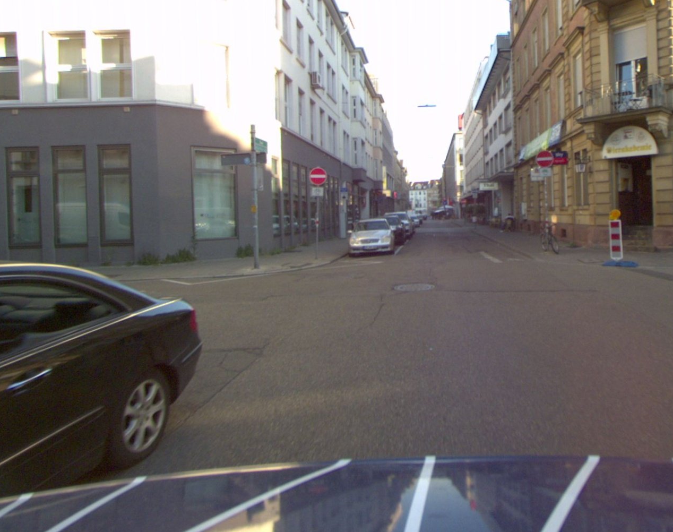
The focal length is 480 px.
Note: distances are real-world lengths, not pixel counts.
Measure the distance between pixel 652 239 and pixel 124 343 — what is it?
15.8 metres

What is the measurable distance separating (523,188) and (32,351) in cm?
3025

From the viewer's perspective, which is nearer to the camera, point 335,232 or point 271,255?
point 271,255

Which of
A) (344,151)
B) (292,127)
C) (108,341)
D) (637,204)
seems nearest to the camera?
(108,341)

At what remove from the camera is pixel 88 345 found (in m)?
3.51

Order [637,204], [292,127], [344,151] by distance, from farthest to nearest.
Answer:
[344,151] > [292,127] > [637,204]

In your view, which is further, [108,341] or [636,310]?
[636,310]

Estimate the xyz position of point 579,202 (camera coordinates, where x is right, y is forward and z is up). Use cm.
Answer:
(979, 1779, 249)

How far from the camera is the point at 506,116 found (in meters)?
34.3

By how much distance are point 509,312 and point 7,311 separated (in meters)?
6.30

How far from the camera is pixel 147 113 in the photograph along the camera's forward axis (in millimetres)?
16213

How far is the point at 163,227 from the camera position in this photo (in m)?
16.7

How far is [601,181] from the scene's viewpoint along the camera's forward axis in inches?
592

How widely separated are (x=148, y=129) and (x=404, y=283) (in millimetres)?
10306

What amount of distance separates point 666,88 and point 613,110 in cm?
181

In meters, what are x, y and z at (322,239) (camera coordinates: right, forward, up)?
(-0.48, 27.48, 1.52)

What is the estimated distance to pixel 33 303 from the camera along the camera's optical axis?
3052mm

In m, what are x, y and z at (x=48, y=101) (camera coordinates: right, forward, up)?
(-8.81, 16.90, 5.29)

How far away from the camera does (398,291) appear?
31.8ft

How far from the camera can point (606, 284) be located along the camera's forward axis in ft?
30.5

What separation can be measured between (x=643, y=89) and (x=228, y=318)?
1477cm

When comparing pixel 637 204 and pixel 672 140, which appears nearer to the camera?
pixel 672 140

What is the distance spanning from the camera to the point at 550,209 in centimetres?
2175
